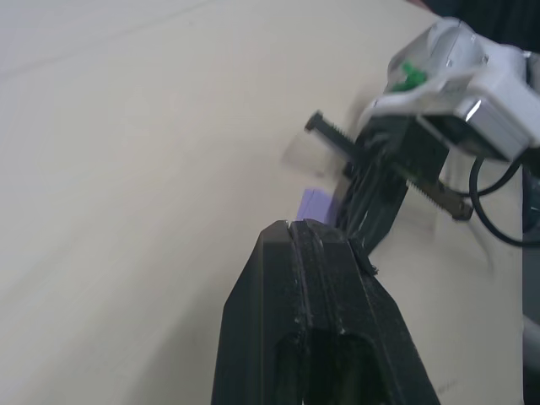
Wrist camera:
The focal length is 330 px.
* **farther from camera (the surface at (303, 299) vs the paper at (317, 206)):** The paper at (317, 206)
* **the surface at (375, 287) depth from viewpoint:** 2.6 inches
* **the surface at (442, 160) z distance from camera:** 8.1 inches
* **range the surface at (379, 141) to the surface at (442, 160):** 1.6 inches
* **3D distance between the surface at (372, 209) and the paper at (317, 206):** 1.4 inches
